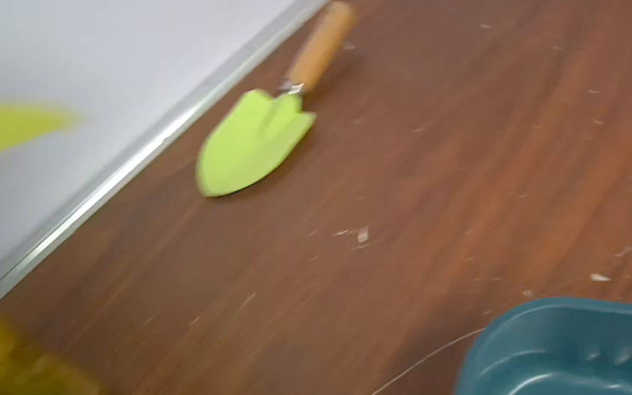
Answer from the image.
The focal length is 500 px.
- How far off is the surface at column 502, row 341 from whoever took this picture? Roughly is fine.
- Approx. 24 cm.
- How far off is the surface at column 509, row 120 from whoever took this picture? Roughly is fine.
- Approx. 37 cm.
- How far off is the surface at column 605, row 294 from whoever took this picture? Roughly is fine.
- Approx. 27 cm.
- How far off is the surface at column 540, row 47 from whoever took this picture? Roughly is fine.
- Approx. 40 cm.
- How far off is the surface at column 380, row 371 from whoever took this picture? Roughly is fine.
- Approx. 29 cm.
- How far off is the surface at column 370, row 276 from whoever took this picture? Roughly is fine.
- Approx. 33 cm.
